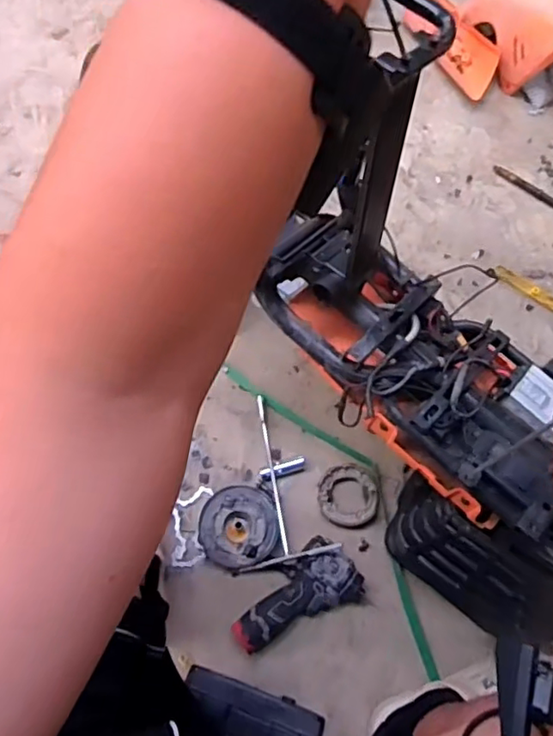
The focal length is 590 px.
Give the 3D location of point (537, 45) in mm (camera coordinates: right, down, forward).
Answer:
(609, -751, 1375)

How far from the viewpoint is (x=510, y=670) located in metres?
0.45

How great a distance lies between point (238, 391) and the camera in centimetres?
110.4

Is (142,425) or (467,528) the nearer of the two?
(142,425)

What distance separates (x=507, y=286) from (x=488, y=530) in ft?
2.00

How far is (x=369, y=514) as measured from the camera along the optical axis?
3.338 feet

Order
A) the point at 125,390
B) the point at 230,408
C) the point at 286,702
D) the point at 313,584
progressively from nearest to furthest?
the point at 125,390
the point at 286,702
the point at 313,584
the point at 230,408

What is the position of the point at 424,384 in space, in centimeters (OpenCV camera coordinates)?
(20.7, 2.3, 82.4)

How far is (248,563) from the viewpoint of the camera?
0.95m

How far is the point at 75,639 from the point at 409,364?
0.68 metres

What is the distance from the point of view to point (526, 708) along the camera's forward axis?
1.410 feet

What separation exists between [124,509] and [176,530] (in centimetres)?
83.1

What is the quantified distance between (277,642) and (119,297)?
0.89 meters

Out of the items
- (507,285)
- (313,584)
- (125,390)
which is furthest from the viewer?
(507,285)

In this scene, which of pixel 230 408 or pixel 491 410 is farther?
pixel 230 408

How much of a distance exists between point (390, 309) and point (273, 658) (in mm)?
572

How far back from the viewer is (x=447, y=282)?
1.22m

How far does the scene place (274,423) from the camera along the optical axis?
3.588 feet

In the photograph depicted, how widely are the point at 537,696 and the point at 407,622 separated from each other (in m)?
0.57

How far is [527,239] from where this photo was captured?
1299mm

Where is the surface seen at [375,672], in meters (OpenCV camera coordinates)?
(0.157, 0.483, 0.935)

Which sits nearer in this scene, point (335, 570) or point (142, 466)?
point (142, 466)

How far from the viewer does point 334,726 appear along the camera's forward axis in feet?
2.95
